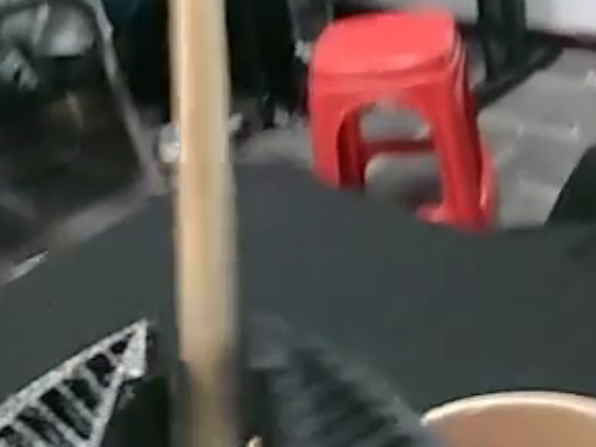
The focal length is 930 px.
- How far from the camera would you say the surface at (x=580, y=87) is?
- 1.97 m.
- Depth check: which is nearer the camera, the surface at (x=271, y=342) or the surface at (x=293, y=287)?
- The surface at (x=271, y=342).
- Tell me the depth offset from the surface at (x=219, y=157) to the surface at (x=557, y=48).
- 2.00 m.
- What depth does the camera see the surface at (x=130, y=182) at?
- 2.09 m.
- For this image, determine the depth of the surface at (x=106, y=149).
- 2.25 m.
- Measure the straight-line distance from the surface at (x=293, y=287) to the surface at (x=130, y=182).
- 1.60 m.
